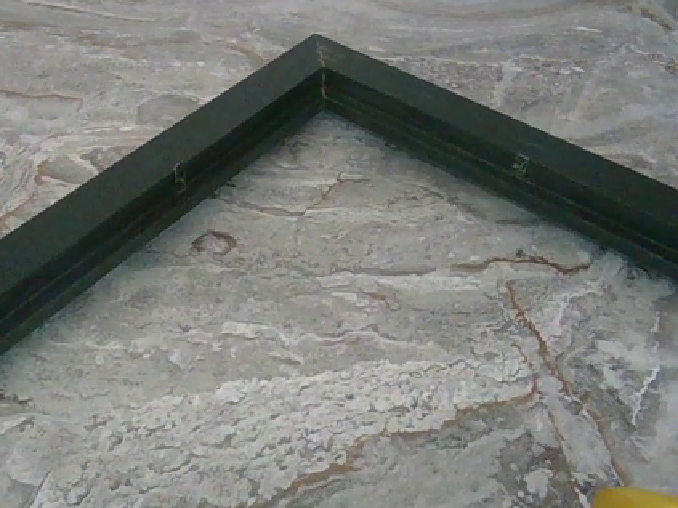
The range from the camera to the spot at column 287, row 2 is 322 mm.
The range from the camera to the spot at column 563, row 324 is 199 mm.
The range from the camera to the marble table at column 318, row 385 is 175 mm.
